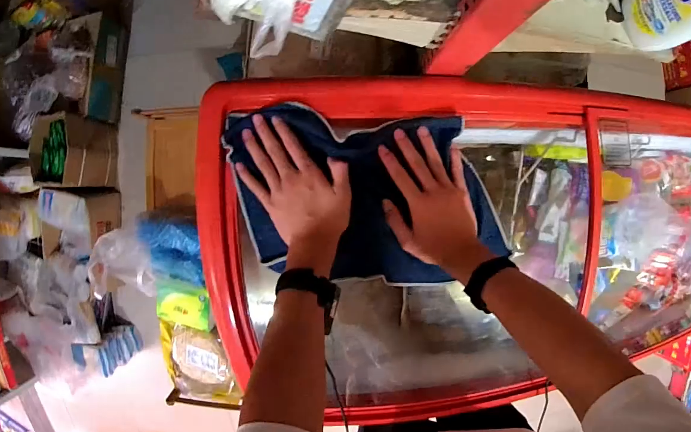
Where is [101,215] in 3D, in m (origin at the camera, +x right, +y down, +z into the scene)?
(-1.038, 0.032, 1.297)

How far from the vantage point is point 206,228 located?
49.1 cm

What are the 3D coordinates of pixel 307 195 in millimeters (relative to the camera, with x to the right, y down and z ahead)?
(-49, -25, 469)

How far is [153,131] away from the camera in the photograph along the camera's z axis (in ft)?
2.46

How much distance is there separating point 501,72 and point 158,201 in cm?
82.4

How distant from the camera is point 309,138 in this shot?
0.48 m

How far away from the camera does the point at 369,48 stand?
672mm

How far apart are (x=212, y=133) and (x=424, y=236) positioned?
0.32 metres

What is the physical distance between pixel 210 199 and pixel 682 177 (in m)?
1.02

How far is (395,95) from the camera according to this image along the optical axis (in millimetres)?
505

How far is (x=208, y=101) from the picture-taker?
0.49m

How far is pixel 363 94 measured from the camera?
51.8 centimetres

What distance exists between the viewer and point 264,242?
49.6 centimetres

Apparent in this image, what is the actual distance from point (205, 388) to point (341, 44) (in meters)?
0.82

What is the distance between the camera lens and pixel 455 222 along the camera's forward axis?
0.47 metres

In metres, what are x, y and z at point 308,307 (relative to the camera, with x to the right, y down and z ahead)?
(-0.043, 0.100, 0.396)
